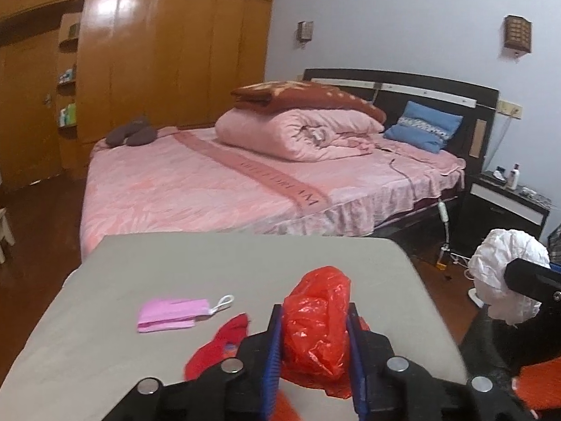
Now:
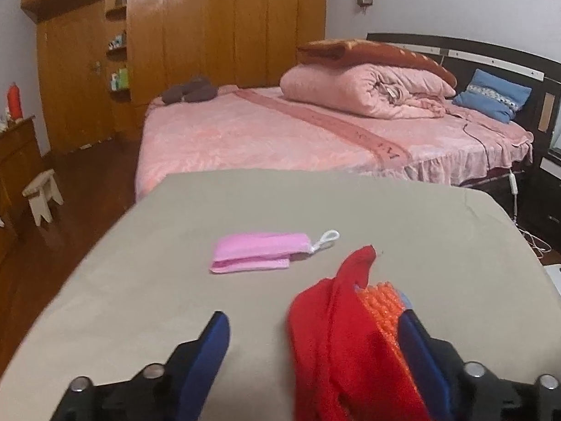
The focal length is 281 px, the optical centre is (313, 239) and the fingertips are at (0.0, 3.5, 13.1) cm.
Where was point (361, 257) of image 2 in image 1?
[236, 324]
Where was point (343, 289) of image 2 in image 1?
[216, 350]
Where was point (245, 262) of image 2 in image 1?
[161, 323]
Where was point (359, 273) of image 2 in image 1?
[233, 335]
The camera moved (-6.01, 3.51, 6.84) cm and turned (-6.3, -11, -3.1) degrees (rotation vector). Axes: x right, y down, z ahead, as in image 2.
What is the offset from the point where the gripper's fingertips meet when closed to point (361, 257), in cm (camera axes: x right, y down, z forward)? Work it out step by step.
Same point in image 1: (236, 324)
Lens distortion: too large to triangulate
Depth by eye ≈ 19.1 cm
Right of the camera = (x − centre x) × depth / focal length = (361 − 313) × 19.1 / 281 = 3.3 cm
Down from the camera = (y − centre y) × depth / focal length = (257 − 239) × 19.1 / 281 = 1.2 cm
From the fingertips = (right, down, depth) − fingertips = (3.3, 1.2, 19.1) − (0.0, 3.5, 13.1) = (3.3, -2.3, 6.0) cm
Is that point where the fingertips would close? no
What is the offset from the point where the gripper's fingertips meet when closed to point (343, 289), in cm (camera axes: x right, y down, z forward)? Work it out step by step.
Same point in image 1: (216, 350)
Lens distortion: too large to triangulate
Depth by eye ≈ 16.2 cm
Right of the camera = (x − centre x) × depth / focal length = (343 − 313) × 16.2 / 281 = 1.7 cm
Down from the camera = (y − centre y) × depth / focal length = (289 − 239) × 16.2 / 281 = 2.9 cm
From the fingertips = (right, down, depth) − fingertips = (1.7, 2.9, 16.2) − (0.0, 3.5, 13.1) = (1.7, -0.6, 3.1) cm
Is that point where the fingertips would close? no
